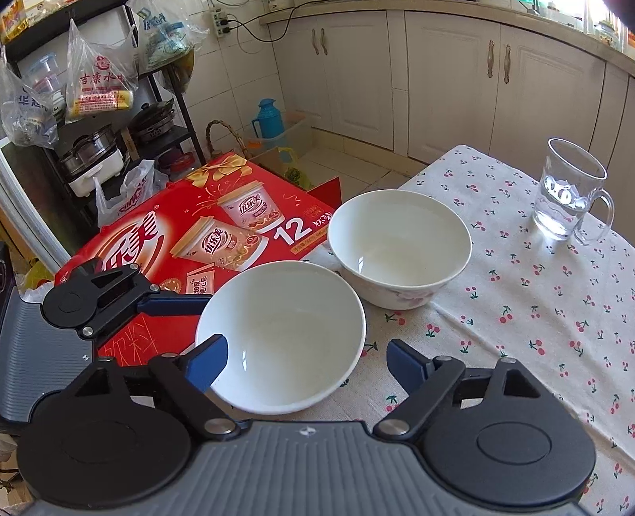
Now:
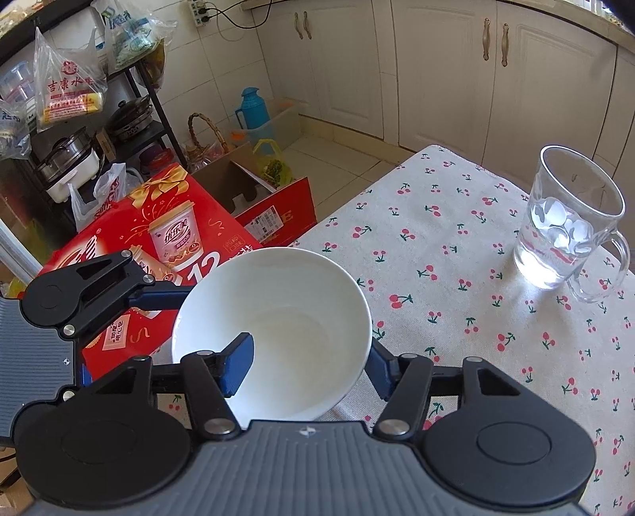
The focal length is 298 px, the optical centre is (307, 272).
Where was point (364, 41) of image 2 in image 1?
[379, 59]
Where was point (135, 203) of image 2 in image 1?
[195, 183]
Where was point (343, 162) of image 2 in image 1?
[355, 171]
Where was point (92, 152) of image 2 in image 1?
[117, 149]
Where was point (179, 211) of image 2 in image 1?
[248, 189]
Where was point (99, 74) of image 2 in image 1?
[131, 72]
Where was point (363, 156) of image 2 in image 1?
[373, 167]
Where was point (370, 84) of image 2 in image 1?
[383, 98]
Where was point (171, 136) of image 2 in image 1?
[194, 140]
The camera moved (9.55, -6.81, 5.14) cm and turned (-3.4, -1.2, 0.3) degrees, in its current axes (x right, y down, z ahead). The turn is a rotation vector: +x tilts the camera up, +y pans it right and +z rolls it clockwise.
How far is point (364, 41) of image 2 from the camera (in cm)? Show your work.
Match in image 1: (379, 59)
Lens distortion: too large to triangulate
Depth by eye ≈ 86.3 cm
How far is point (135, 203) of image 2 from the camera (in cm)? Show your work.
Match in image 1: (195, 183)
Lens distortion: too large to triangulate
Depth by eye ≈ 41.4 cm
